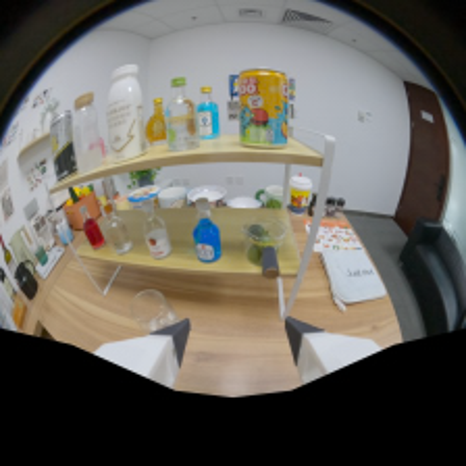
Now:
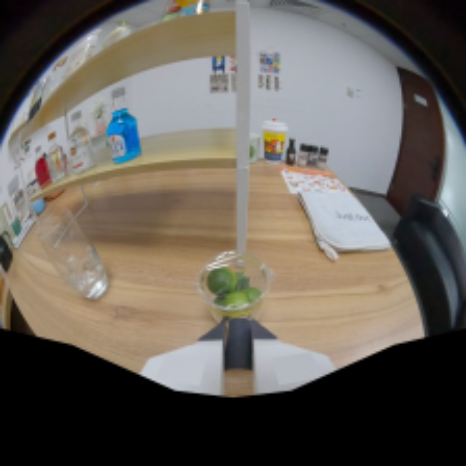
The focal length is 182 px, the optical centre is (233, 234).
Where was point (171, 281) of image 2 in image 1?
[237, 333]
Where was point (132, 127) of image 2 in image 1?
[218, 239]
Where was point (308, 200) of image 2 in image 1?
[328, 261]
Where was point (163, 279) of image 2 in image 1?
[230, 331]
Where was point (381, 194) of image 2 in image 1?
[390, 215]
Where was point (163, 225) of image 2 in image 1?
[219, 285]
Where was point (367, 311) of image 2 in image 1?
hidden
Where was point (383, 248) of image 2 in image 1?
[380, 297]
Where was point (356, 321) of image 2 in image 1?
hidden
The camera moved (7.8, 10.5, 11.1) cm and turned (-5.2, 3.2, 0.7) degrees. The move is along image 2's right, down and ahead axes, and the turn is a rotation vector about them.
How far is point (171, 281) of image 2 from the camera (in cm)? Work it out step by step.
Same point in image 1: (237, 333)
Lens distortion: too large to triangulate
Depth by eye ≈ 24.2 cm
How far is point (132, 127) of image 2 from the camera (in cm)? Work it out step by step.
Same point in image 1: (218, 239)
Lens distortion: too large to triangulate
Depth by eye ≈ 15.6 cm
